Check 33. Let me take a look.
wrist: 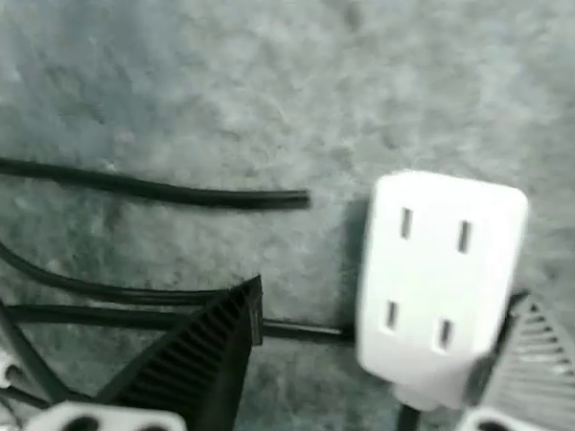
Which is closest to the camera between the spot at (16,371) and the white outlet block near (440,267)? the white outlet block near (440,267)
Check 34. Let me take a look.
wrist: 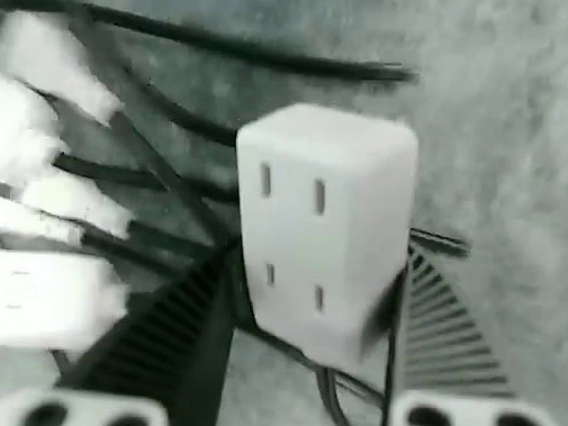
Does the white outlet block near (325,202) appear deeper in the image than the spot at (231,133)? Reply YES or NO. NO
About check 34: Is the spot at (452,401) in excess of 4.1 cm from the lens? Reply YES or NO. YES
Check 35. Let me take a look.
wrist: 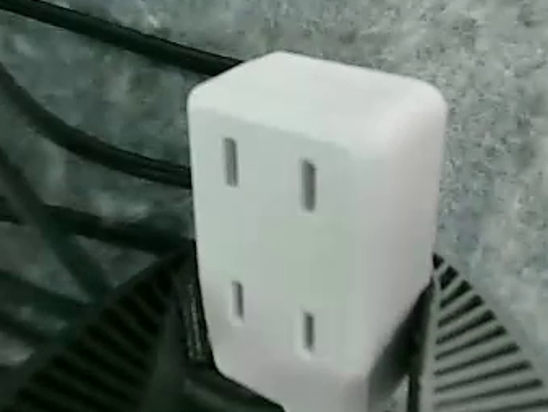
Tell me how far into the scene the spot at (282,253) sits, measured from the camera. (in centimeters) ~11.3 cm
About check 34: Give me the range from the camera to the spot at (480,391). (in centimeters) ~8.5 cm
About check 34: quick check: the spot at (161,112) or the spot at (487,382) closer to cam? the spot at (487,382)
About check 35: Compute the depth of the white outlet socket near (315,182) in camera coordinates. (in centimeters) ~10.6 cm
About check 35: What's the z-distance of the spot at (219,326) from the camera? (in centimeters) ~12.7 cm
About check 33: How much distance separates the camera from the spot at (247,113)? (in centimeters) ~11.4 cm
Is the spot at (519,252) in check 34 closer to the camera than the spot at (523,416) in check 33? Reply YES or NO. NO
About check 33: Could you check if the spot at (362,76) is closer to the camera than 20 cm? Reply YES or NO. YES
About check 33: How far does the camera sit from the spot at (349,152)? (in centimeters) ~11.2 cm
